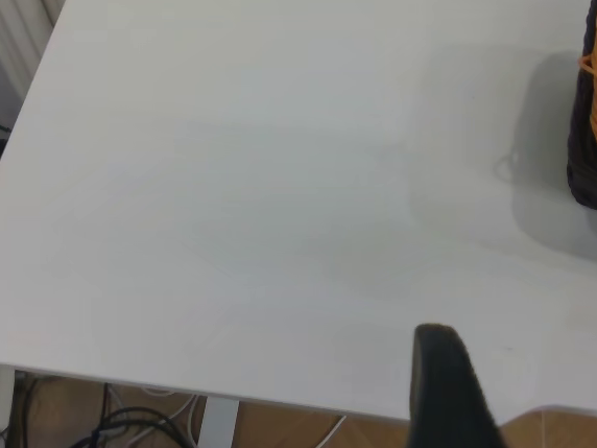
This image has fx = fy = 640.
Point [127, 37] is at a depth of 59 cm.
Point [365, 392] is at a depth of 46 cm.
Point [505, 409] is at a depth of 45 cm.
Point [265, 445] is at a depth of 123 cm.
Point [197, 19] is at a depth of 60 cm.
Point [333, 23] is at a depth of 60 cm.
